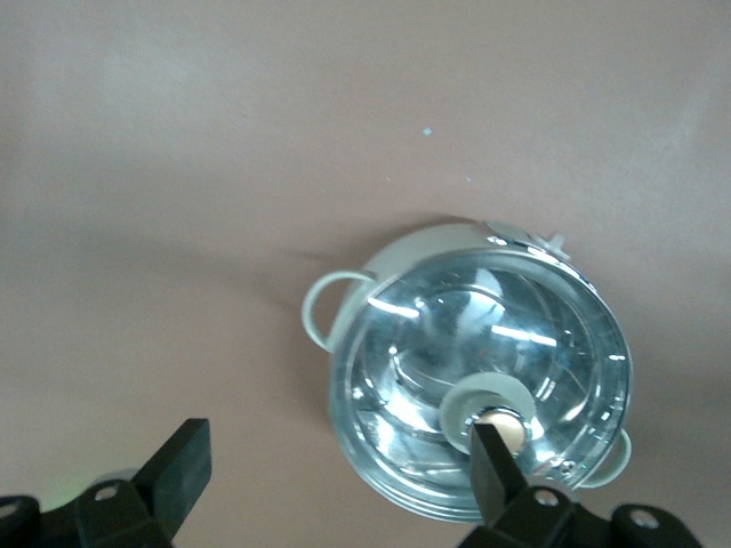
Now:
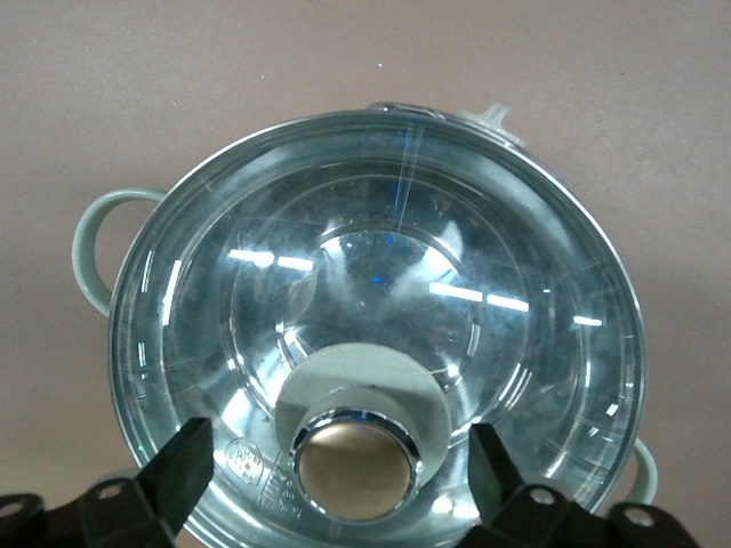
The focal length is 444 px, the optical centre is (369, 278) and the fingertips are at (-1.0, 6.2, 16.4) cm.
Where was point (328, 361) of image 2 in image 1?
[475, 382]
